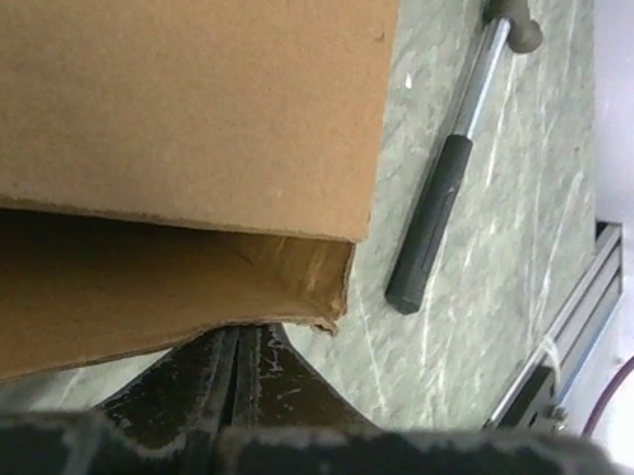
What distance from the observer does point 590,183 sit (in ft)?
1.643

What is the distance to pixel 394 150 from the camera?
26.5 cm

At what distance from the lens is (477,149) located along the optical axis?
0.329 meters

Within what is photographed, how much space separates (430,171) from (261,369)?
0.695ft

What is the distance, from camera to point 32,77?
8.0 cm

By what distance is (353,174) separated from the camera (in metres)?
0.134

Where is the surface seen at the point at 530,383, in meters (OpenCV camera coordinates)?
(0.138, 0.095, 0.435)

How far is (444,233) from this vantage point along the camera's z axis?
12.28 inches

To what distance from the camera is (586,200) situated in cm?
49.7

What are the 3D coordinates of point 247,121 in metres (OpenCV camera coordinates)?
(-0.012, -0.020, 0.110)

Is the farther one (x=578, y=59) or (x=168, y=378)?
(x=578, y=59)

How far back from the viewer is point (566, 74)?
1.391 ft

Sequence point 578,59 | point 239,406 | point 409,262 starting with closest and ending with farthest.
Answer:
point 239,406
point 409,262
point 578,59

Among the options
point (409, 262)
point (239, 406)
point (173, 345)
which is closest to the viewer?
point (239, 406)

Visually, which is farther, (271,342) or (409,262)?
(409,262)

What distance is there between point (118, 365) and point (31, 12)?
0.360 ft

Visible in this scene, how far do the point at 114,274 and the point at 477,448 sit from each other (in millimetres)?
97

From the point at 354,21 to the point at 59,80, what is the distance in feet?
0.217

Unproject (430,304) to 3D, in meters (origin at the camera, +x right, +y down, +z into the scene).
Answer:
(0.052, 0.031, 0.310)

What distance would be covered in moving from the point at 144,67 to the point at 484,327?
30.8 cm

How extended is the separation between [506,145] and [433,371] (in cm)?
12.9

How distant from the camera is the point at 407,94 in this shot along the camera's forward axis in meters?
0.268

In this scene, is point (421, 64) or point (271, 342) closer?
point (271, 342)
